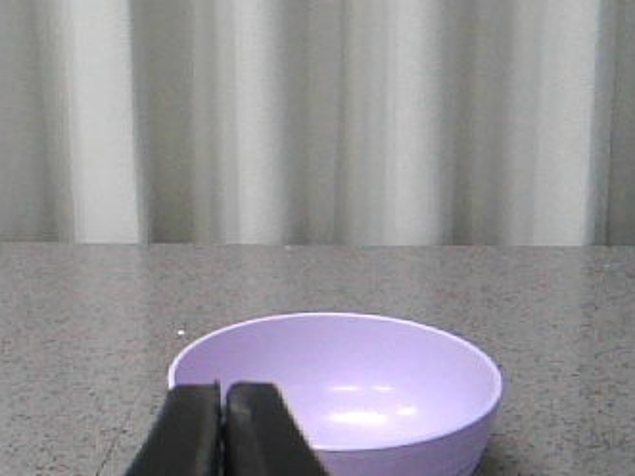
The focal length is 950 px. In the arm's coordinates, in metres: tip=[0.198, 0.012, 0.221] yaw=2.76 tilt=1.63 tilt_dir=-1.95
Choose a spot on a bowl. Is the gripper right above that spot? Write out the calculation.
Bowl: pixel (352, 411)
Going straight down, the gripper lands: below the image
Offset right in the image: about 0.054 m
Offset up in the image: about 0.285 m
Image right, in the arm's axes = (cos(yaw), sin(yaw)) = (cos(2.76), sin(2.76)) = (-0.928, 0.372)
Image up, in the arm's axes = (-sin(yaw), cos(yaw)) = (-0.372, -0.928)
Move = offset right * image right + offset up * image up = 0.054 * (-0.928, 0.372) + 0.285 * (-0.372, -0.928) = (-0.156, -0.244) m
New position = tip + move = (0.198, 0.012) + (-0.156, -0.244) = (0.042, -0.232) m
Length of the move = sqrt((-0.156)^2 + (-0.244)^2) = 0.290 m
Lined up (within 0.02 m)? 0.290 >= 0.02, so no
